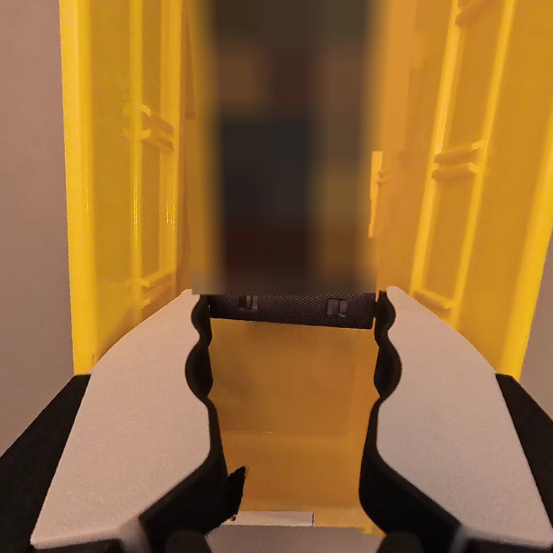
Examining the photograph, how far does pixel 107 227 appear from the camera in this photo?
0.346ft

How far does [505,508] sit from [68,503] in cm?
6.9

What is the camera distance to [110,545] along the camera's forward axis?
0.058m

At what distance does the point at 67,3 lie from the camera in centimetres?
9.0

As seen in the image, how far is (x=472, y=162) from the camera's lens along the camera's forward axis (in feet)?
0.395

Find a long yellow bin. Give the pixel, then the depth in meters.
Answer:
[121, 94], 0.107 meters

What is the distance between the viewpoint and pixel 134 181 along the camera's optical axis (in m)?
0.118

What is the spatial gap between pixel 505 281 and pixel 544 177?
1.00 inches

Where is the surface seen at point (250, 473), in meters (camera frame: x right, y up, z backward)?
(-0.011, -0.088, -0.174)

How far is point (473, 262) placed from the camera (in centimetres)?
11.7

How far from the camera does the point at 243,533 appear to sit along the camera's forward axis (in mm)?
219

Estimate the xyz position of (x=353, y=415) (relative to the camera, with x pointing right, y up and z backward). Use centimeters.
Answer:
(3.8, -6.9, -19.3)

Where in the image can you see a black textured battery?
(291,309)

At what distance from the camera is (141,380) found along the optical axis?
3.50 inches
